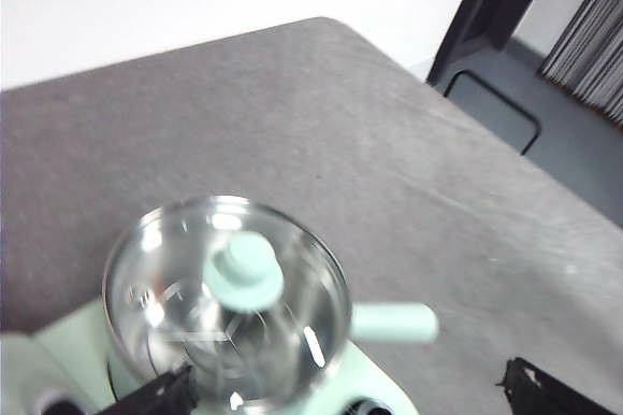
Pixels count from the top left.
### For the lid at (218, 285), what's the left/right correction for the gripper? Reply in plain English.
With respect to the gripper tips, the lateral displacement of the lid at (218, 285) is 3.2 inches left.

### Along the tool's pointing axis, how far past the tip is the lid at (218, 285)? Reply in plain English.
The forward offset of the lid at (218, 285) from the gripper's fingertips along the gripper's axis is 6.5 inches.

